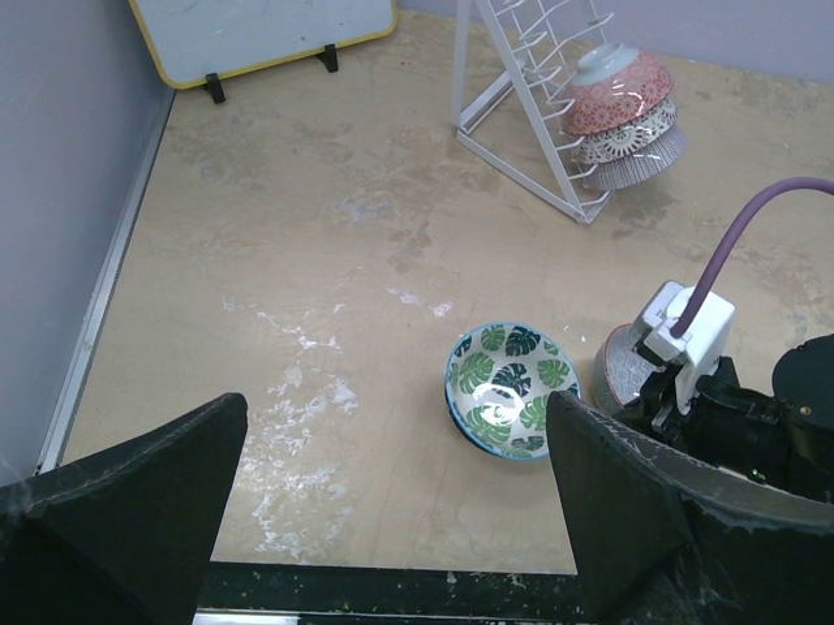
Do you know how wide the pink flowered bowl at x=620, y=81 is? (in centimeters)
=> 9.4
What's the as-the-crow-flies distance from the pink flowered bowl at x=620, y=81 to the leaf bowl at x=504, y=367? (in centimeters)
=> 30.3
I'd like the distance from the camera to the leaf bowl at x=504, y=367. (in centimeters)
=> 48.8
